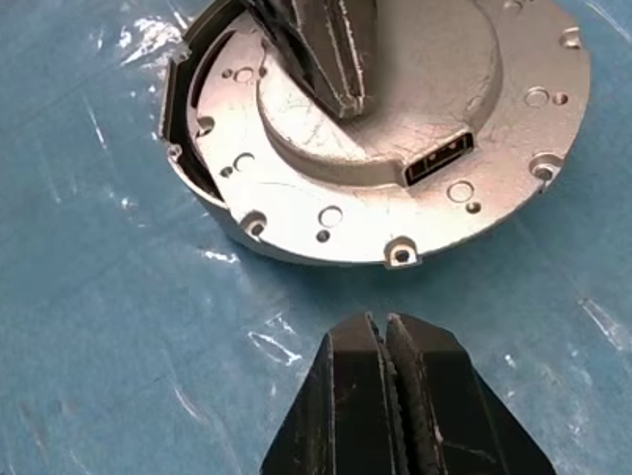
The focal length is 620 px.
Are the camera and the surface at [568, 145] separated by more than 220 mm? Write 1 for yes and 0 for no. Answer: 0
depth from camera for the surface at [321, 24]
Measure in mm. Answer: I'd estimate 126 mm.
Say the depth of the surface at [591, 360]. Measure in mm. Answer: Depth: 148 mm.
is the surface at [359, 178] further away than 200 mm from cam
Write 1 for yes and 0 for no. Answer: 0
